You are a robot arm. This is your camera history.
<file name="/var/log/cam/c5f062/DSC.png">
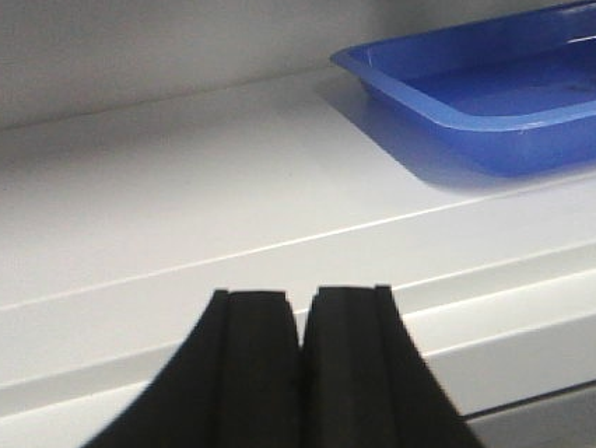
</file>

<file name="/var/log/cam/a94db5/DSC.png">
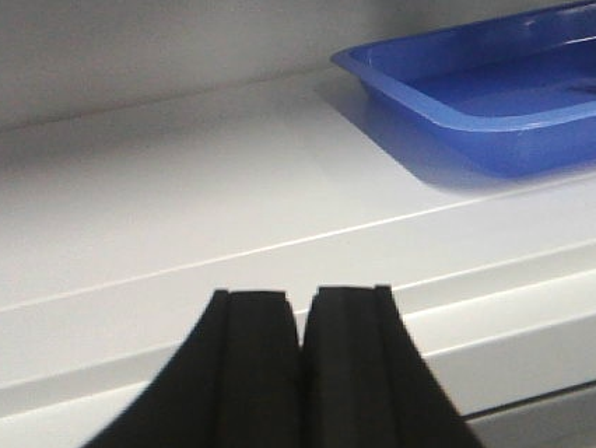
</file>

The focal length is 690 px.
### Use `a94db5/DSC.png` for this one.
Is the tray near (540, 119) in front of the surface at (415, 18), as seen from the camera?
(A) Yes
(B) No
A

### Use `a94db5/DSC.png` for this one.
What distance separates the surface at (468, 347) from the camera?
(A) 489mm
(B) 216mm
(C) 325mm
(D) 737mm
B

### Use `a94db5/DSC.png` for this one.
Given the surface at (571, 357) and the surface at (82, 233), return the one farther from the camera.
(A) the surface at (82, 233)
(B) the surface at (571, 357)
A

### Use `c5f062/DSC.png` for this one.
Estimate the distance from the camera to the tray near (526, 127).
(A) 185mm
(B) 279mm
B

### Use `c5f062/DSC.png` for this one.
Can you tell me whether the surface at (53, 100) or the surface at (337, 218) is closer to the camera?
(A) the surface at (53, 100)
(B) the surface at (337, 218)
B

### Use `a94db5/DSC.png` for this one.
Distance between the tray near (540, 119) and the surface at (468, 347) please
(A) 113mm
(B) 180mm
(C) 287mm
A

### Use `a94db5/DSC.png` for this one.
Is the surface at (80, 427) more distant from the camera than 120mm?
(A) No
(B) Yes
B

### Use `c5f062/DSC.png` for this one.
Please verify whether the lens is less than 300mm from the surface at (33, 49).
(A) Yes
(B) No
B

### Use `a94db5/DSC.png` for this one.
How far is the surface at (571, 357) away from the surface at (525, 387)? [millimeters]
17mm

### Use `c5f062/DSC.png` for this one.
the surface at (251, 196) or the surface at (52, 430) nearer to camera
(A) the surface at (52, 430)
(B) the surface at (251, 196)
A

